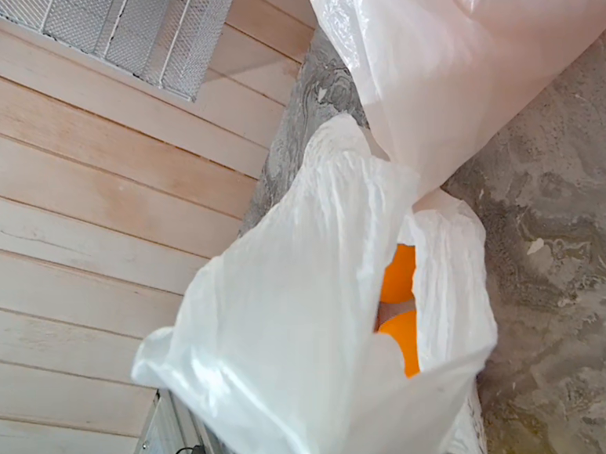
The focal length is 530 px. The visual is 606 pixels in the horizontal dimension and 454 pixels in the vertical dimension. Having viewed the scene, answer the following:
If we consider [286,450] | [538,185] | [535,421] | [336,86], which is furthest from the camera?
[336,86]

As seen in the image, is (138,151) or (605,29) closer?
(605,29)

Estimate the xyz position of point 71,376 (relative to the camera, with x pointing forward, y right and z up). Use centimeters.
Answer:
(81.9, -33.7, -20.1)

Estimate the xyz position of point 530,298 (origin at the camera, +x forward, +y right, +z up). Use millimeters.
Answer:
(318, 140, -40)

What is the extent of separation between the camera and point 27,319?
773mm

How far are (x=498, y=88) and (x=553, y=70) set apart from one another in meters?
0.044

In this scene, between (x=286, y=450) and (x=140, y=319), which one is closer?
(x=286, y=450)

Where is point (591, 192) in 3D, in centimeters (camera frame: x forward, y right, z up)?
(29.6, 16.9, 1.9)

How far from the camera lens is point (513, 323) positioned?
1.062 ft

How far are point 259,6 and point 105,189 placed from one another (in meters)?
0.333

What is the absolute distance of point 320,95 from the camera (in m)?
0.659

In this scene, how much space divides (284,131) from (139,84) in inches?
8.33

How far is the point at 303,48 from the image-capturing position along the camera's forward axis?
80.9 centimetres

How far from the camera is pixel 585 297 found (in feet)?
0.939

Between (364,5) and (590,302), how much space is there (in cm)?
19.6

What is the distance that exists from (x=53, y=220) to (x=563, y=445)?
680 millimetres

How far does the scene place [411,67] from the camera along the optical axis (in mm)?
289

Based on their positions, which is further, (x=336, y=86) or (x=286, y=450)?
(x=336, y=86)

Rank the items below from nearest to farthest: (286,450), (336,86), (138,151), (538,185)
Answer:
1. (286,450)
2. (538,185)
3. (336,86)
4. (138,151)

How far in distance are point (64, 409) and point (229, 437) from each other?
32.38 inches

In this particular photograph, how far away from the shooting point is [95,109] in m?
0.727

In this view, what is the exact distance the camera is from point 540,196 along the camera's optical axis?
327mm

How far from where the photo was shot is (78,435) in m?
0.848
